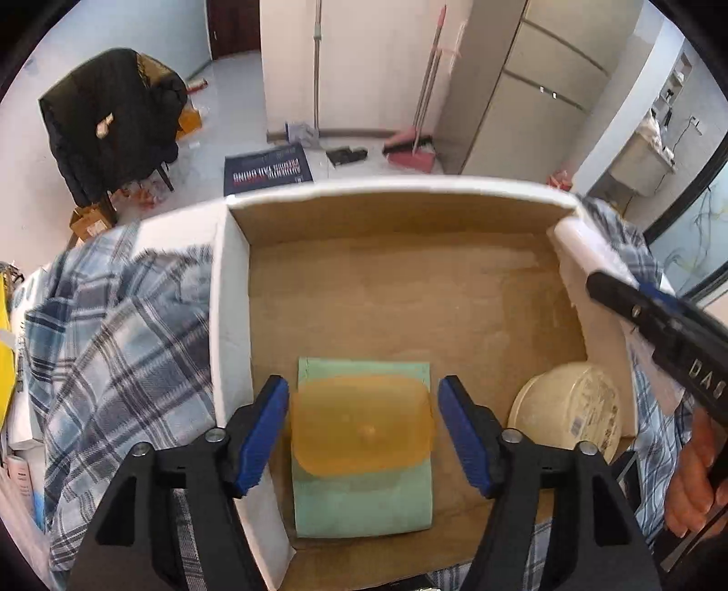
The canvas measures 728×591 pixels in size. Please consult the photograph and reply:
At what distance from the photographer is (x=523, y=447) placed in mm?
64

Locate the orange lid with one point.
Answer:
[361, 425]

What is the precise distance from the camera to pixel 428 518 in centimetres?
10.9

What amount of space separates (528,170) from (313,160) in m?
1.086

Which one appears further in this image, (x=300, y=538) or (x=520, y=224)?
(x=520, y=224)

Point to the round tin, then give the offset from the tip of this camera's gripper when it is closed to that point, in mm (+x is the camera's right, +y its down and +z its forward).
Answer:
[566, 411], offset (97, 15, -29)

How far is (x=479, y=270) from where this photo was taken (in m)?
0.174

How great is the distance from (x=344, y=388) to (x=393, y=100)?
60.15 inches

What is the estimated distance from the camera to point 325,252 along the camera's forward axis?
0.162 meters

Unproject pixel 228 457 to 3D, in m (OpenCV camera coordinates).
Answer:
(-0.038, 0.042, 0.063)

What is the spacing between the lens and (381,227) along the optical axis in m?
0.160

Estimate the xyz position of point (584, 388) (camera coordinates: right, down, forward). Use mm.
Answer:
(114, 42, 106)

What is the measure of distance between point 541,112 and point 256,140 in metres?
1.468

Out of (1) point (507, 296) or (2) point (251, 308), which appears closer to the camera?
(2) point (251, 308)

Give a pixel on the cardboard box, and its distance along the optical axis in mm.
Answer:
(232, 291), 121 mm

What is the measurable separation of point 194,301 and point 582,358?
0.866 feet

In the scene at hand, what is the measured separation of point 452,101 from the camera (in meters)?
1.059

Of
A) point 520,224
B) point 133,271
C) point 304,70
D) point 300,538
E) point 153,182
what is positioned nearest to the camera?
point 300,538

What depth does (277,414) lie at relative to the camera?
94mm

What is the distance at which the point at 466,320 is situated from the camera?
0.523 ft
